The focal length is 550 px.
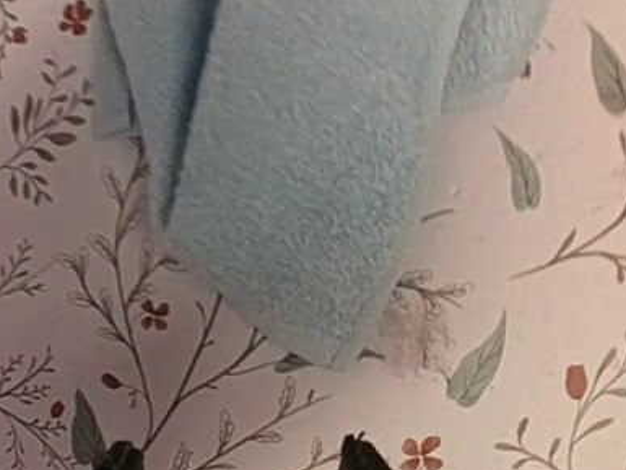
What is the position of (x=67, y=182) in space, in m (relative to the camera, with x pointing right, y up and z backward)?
(-0.094, 0.019, -0.198)

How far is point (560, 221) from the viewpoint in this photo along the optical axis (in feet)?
0.529

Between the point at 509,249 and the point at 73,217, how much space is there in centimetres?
15.5

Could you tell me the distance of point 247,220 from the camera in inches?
6.80

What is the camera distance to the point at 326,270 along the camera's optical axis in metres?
0.172

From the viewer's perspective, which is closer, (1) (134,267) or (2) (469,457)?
(2) (469,457)

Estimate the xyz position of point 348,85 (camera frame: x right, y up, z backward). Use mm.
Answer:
(11, 44, -159)

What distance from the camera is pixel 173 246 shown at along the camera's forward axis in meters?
0.181

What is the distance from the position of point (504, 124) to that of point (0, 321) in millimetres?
207

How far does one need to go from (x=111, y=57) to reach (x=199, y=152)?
0.204 ft

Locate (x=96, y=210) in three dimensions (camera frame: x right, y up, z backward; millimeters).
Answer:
(-80, 8, -195)

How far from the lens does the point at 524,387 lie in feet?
0.535

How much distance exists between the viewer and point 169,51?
7.07 inches

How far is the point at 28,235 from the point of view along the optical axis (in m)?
0.202

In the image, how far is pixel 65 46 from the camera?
200 mm

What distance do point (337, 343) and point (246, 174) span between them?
6.1 centimetres

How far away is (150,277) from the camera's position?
190 mm

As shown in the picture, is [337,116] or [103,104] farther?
[103,104]

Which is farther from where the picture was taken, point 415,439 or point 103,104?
point 103,104

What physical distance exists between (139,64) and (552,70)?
0.141 meters

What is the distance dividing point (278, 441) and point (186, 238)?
7.6 cm
